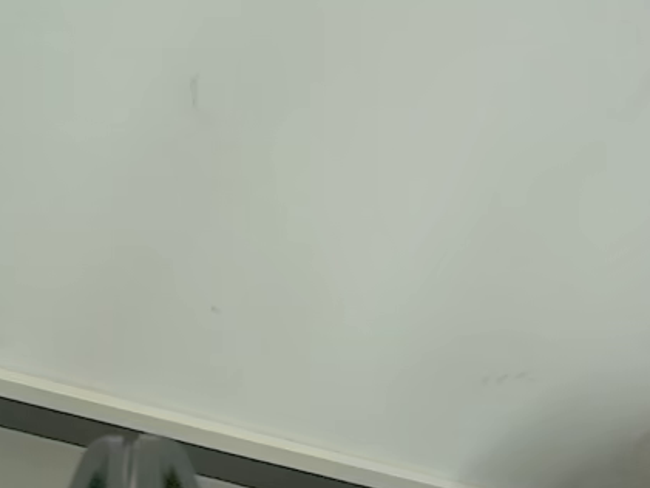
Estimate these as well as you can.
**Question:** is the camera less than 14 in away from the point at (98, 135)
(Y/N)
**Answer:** N

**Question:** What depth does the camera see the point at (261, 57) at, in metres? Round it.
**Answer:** 0.61 m

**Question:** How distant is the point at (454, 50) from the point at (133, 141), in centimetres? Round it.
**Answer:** 25 cm

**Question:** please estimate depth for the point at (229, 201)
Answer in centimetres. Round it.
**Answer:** 65 cm

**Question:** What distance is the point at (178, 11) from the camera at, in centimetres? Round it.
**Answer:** 58 cm

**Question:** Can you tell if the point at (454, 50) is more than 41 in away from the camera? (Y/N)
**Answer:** N

